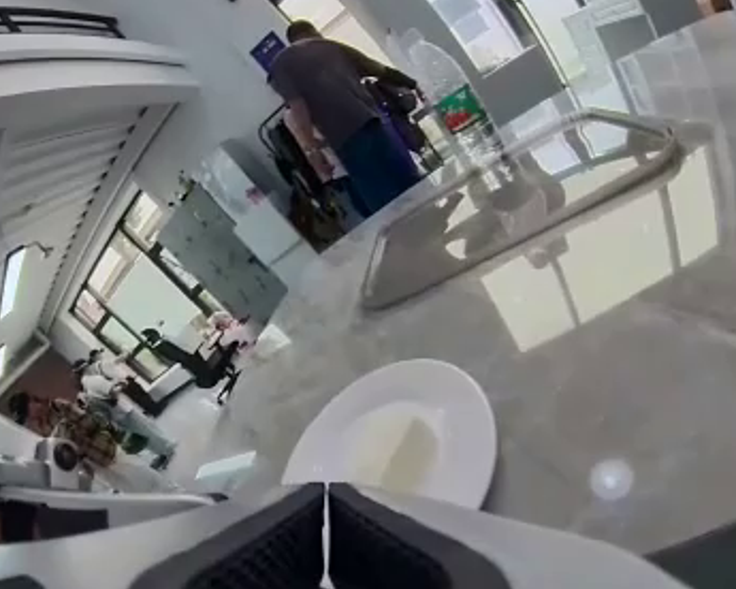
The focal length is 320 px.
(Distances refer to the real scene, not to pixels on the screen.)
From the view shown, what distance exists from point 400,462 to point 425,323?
14.1cm

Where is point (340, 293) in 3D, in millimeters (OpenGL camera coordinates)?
(-40, 2, -469)

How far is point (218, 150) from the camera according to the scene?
264.5 centimetres

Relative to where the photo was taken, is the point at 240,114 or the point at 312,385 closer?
the point at 312,385

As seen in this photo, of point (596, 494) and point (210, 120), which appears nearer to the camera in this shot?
point (596, 494)

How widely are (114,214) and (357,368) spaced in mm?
4726

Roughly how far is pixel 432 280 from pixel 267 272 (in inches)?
121.55

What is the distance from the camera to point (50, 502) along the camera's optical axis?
0.078 metres

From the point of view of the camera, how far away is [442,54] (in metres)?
0.419

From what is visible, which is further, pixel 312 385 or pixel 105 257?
pixel 105 257

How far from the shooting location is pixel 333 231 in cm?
300.1

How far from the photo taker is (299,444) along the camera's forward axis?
0.749 ft

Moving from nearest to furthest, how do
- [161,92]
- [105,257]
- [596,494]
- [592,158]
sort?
[596,494] < [592,158] < [161,92] < [105,257]

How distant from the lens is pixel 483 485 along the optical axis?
133 mm

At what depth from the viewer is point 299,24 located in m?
1.486

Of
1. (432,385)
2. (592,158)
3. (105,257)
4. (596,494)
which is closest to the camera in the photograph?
(596,494)

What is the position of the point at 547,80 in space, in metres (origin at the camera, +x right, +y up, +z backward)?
(0.973, 1.146, -1.480)

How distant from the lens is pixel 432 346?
0.251 m

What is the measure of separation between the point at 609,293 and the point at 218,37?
372.4 cm

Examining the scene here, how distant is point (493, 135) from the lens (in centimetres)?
46.1

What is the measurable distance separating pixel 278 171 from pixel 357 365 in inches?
125.08

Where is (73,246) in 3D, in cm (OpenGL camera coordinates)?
(-405.8, 76.4, -341.5)

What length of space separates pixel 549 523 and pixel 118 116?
3835 mm
